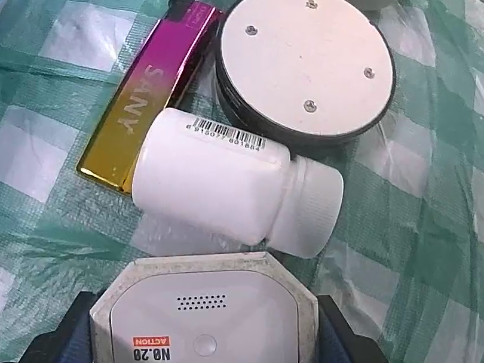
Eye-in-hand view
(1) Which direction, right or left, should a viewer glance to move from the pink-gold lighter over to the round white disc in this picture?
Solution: Right
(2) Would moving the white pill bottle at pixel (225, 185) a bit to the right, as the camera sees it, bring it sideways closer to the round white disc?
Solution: Yes
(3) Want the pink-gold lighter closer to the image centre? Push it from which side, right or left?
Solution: Left
